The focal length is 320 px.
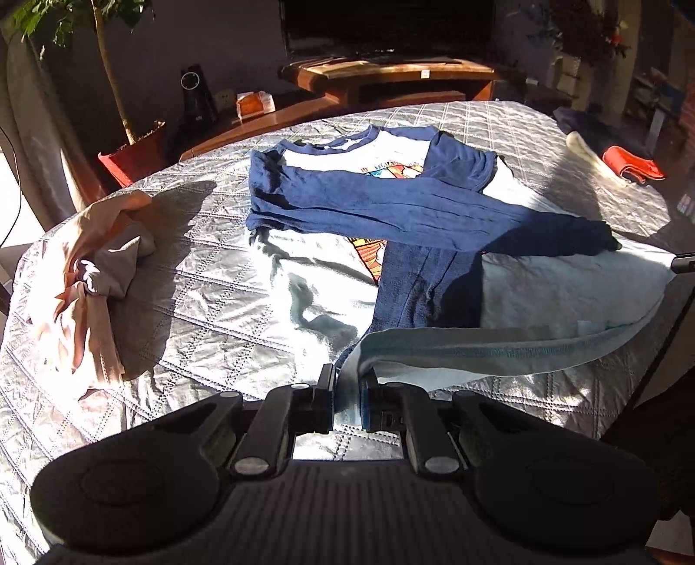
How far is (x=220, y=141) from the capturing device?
880 mm

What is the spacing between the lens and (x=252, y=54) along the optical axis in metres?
0.885

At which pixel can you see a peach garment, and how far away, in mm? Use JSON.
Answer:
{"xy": [87, 270], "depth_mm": 266}

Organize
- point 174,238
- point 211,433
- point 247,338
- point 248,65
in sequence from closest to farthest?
point 211,433 < point 247,338 < point 174,238 < point 248,65

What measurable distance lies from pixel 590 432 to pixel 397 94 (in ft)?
4.062

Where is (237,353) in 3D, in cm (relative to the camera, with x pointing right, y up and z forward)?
(-9.0, -4.8, 25.4)

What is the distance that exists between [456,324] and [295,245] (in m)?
0.179

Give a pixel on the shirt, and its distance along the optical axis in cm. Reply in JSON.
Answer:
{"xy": [543, 287], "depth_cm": 28.3}

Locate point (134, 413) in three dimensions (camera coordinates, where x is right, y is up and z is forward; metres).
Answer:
(-0.178, -0.099, 0.216)

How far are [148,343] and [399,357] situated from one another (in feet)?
0.783

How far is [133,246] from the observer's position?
31.3 centimetres

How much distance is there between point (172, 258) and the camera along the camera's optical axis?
336mm

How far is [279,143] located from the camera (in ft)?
1.541

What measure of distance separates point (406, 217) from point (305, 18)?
3.257 feet

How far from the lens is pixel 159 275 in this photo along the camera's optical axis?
0.318 metres

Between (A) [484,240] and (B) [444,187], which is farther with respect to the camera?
(B) [444,187]

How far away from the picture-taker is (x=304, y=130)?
54.1cm

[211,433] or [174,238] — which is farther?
[174,238]

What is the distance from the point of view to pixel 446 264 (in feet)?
0.989
